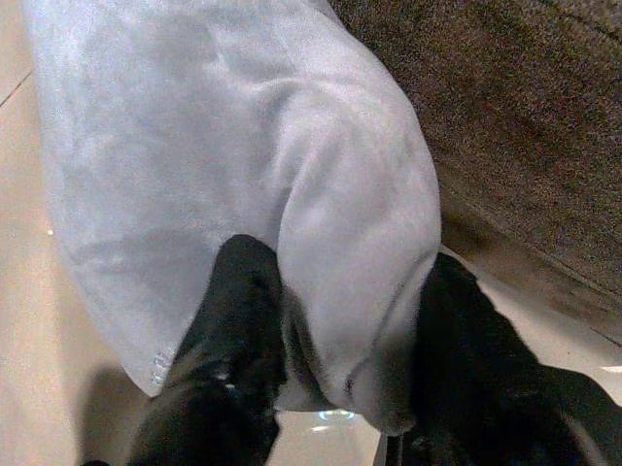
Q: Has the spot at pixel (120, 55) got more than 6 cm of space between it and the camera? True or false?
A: True
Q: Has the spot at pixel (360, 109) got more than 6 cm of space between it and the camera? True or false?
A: True
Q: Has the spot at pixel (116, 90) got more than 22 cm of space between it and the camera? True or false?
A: False
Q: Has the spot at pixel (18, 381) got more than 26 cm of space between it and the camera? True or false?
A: True
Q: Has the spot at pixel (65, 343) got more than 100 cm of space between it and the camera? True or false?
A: False
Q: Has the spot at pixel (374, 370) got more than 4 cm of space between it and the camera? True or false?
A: True
